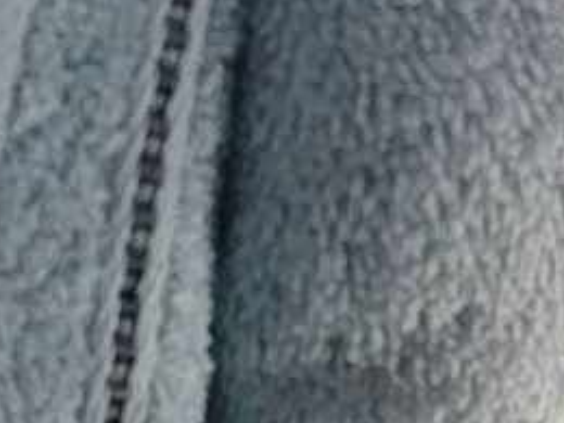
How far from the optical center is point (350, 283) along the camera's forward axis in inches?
2.47

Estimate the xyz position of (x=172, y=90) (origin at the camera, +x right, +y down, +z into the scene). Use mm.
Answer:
(-9, -10, 61)

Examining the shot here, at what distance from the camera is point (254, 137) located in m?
0.064

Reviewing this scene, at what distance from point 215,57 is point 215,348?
2.7 cm

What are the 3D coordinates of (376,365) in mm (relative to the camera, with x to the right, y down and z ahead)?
(8, 14, 64)

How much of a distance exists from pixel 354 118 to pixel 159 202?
0.71 inches

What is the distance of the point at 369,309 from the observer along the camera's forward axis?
0.063m

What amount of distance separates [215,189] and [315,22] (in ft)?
0.056

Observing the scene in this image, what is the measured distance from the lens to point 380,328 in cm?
6.3

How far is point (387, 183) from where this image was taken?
60mm

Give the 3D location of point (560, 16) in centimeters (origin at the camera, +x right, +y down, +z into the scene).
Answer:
(2.3, -1.6, 5.6)

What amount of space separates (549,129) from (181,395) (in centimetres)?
4.0

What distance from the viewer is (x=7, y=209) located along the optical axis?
0.055m

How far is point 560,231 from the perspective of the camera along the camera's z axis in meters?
0.061

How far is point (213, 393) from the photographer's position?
0.069 m

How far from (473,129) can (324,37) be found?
0.015m

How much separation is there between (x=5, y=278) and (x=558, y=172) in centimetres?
4.7

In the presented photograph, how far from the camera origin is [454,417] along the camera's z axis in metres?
0.064
